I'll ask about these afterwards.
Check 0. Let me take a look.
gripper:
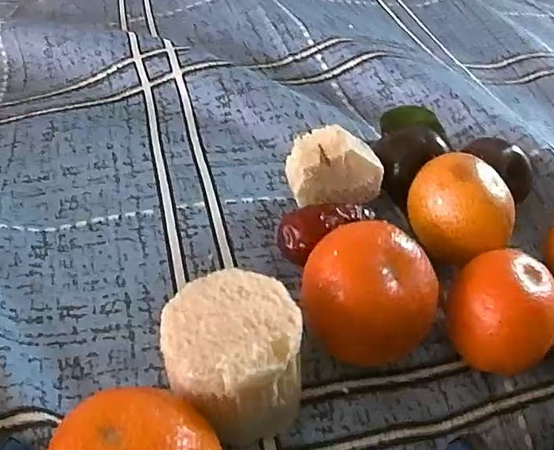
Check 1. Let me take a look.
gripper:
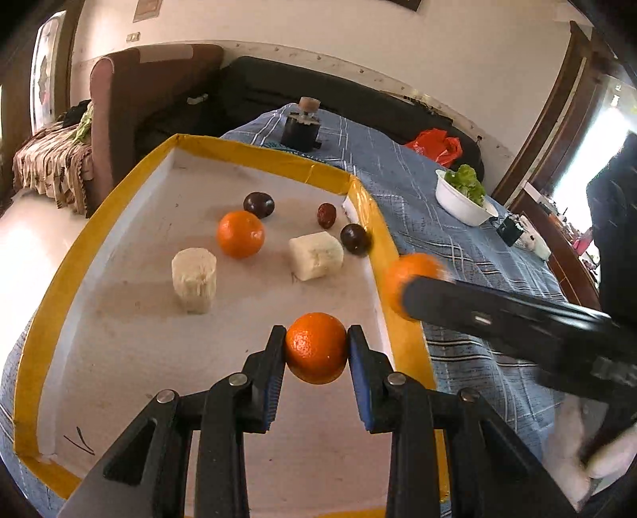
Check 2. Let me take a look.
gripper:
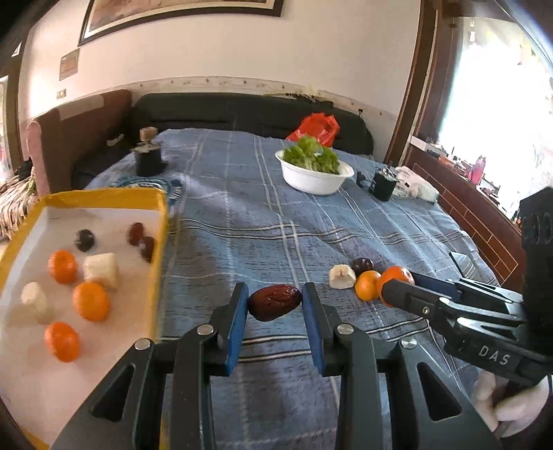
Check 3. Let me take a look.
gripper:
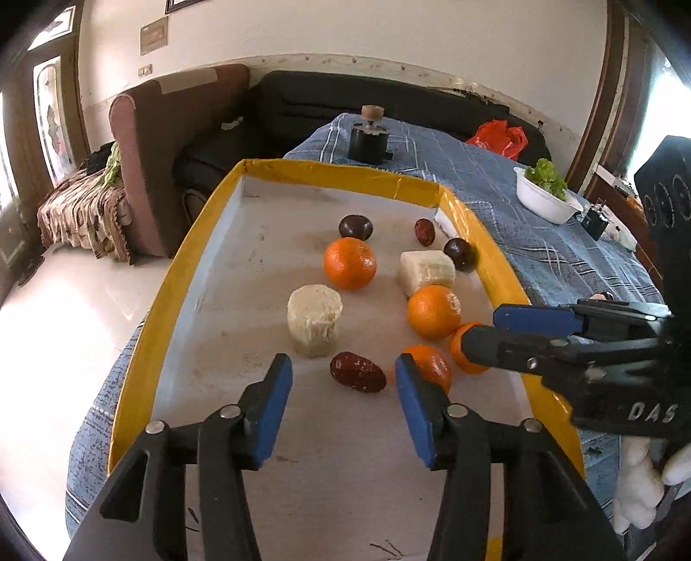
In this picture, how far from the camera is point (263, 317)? Around 16.3 cm.
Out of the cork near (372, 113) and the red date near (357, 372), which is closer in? The closer one is the red date.
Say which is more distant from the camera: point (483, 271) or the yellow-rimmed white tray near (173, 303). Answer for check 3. Probably point (483, 271).
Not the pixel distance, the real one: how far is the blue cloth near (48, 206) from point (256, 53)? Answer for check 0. About 12.2 cm, straight-line.
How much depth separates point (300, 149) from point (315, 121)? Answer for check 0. It's 3.7 cm deeper.
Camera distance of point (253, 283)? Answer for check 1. It's 17.5 cm away.
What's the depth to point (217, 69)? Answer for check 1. The depth is 112.2 cm.
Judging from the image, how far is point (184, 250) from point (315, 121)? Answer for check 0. That's roughly 7.6 cm.
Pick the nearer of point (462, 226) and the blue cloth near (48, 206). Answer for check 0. Pretty sure it's point (462, 226).
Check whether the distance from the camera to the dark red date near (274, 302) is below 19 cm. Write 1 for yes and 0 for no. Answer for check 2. 1
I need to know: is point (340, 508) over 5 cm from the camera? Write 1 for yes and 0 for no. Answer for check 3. 1
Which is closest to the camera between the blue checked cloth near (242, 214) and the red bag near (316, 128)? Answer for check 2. Looks like the blue checked cloth.
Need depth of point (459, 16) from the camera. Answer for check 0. 27.6 cm or so.
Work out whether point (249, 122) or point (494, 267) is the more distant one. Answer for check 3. It would be point (249, 122).
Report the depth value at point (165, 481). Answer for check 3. Somewhere near 4.6 cm.
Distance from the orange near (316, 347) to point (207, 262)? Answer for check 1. They're about 8.3 cm apart.
